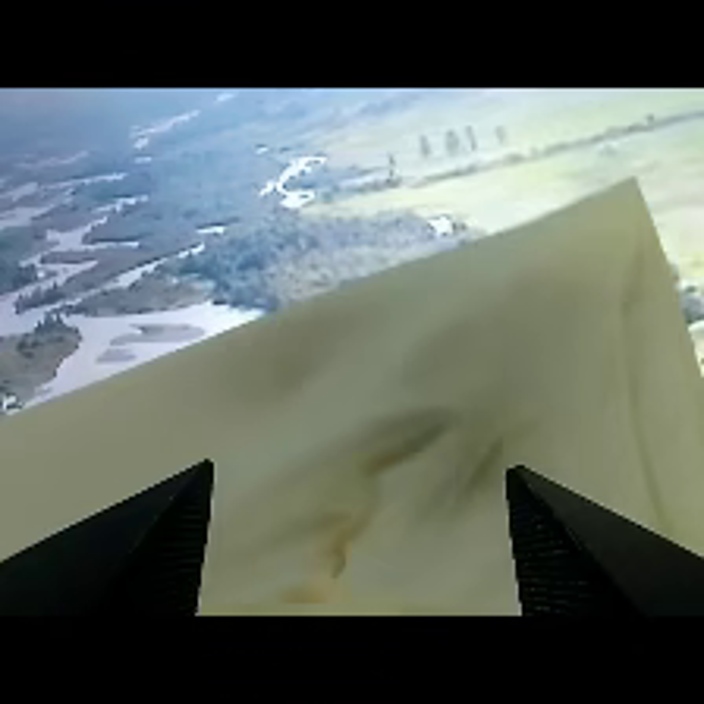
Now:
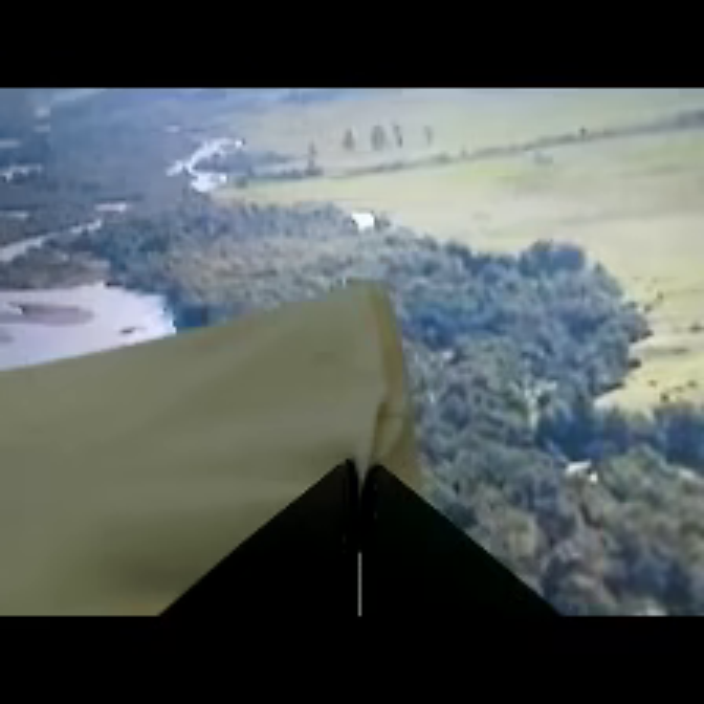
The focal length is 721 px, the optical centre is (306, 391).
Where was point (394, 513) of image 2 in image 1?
on the gripper
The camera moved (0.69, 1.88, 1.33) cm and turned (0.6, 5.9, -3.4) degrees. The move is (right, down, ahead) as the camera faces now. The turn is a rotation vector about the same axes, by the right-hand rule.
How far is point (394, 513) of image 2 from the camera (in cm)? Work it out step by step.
Match in image 1: it moves with the camera, so can't triangulate
Depth ≈ 14.1 cm
